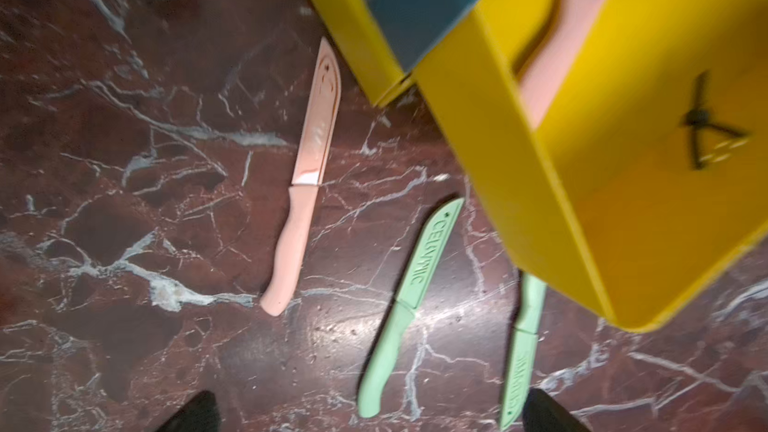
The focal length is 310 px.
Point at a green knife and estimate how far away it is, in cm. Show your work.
Pixel: (439, 224)
Edge pixels: (361, 416), (448, 201)
Apparent size = sqrt((448 - 361)^2 + (416 - 201)^2) = 232 px
True size ≈ 16.5 cm
Depth = focal length * true size / apparent size = 310 * 16.5 / 232 = 22.0 cm
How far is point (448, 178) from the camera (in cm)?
22.8
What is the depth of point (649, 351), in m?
0.286
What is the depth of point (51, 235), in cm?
19.4
